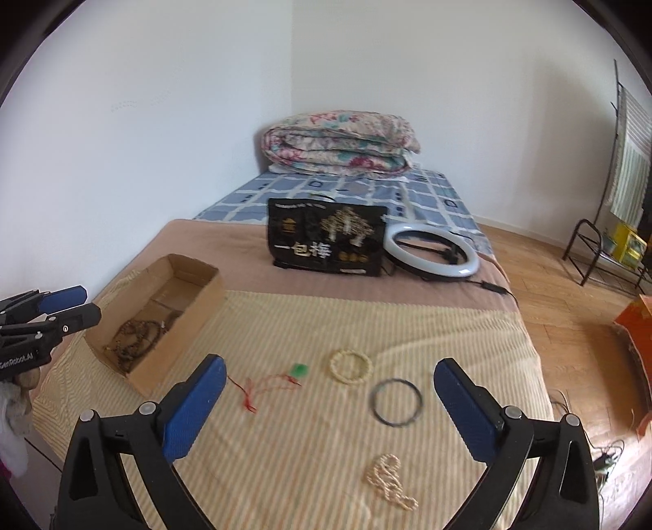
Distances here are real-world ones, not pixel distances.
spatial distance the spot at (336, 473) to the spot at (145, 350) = 34.6 centimeters.
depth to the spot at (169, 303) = 42.0 centimeters.
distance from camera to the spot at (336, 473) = 22.6 centimeters.
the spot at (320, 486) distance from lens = 21.3 centimeters.
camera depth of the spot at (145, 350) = 32.7 centimeters.
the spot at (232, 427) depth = 26.5 centimeters.
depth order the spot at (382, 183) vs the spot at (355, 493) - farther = The spot at (382, 183).
